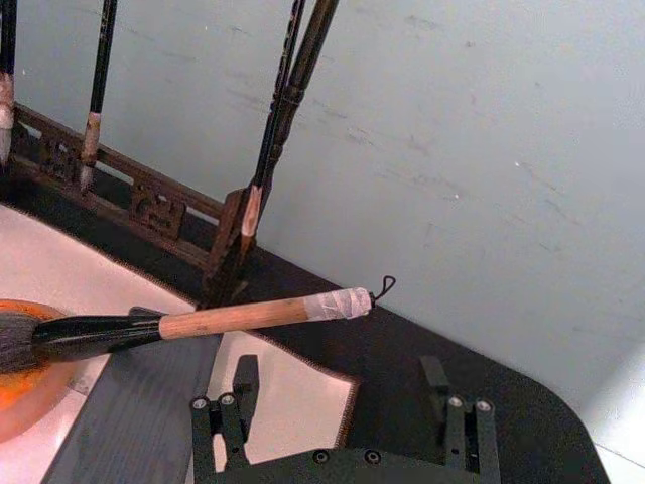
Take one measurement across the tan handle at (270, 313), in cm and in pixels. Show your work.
Real size ≈ 11.5 cm
Opposite edges: (160, 327), (370, 301)
Size in the image = √((370 − 160)² + (327 − 301)²) = 212 px
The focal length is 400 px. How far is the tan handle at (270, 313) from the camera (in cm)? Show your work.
Distance from the camera = focal length × real size / size in the image = 400 × 11.5 / 212 = 21.7 cm
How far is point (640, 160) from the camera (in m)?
0.360
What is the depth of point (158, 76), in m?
0.461
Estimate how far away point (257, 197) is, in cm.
28.1
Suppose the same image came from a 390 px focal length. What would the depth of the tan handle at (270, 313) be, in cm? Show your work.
Distance from the camera = focal length × real size / size in the image = 390 × 11.5 / 212 = 21.2 cm
